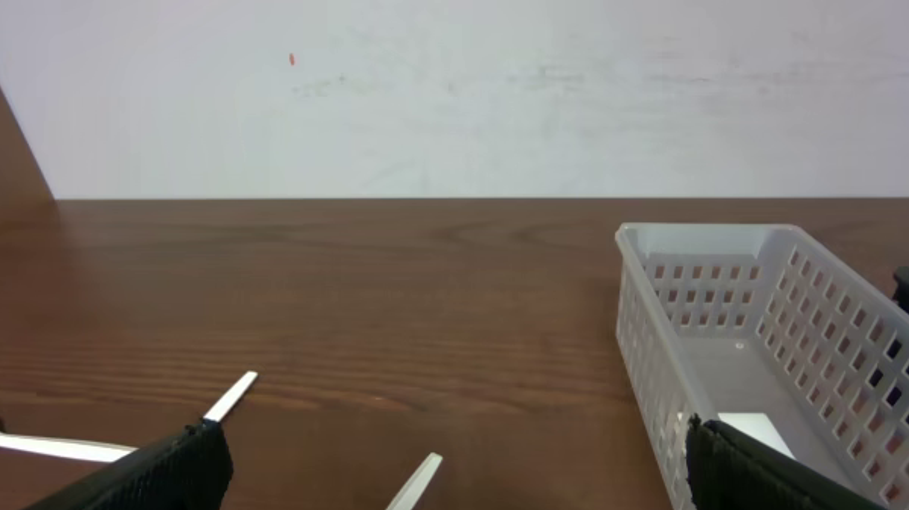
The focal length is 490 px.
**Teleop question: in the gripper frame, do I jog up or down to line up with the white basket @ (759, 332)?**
down

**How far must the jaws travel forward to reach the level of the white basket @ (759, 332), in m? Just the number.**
0.25

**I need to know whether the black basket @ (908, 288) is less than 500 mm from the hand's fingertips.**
Yep

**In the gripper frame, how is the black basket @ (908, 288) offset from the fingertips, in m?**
right: 0.26, then down: 0.06, then forward: 0.18

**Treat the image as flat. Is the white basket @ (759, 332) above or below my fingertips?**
Above

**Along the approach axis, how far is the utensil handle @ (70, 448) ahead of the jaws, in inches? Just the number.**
6

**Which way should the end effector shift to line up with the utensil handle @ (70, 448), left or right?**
left

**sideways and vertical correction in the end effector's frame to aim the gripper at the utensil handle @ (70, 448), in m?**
left: 0.24, then down: 0.16

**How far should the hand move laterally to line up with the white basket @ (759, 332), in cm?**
right: 24

